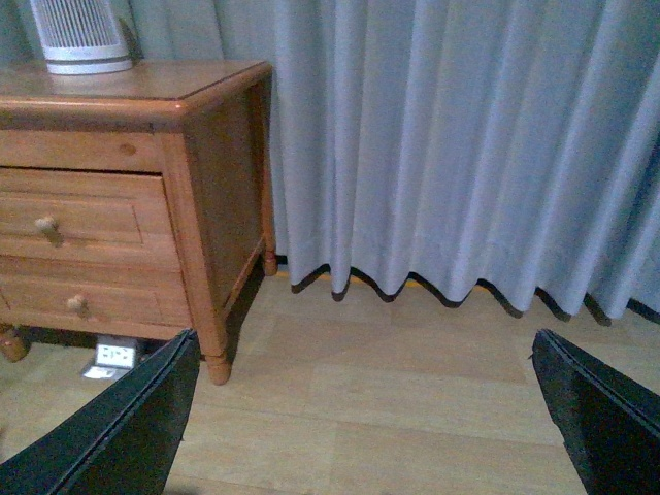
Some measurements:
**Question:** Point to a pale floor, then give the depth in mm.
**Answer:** (392, 403), 733 mm

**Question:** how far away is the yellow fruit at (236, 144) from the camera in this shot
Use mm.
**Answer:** not in frame

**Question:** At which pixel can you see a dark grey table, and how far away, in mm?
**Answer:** can't see any dark grey table

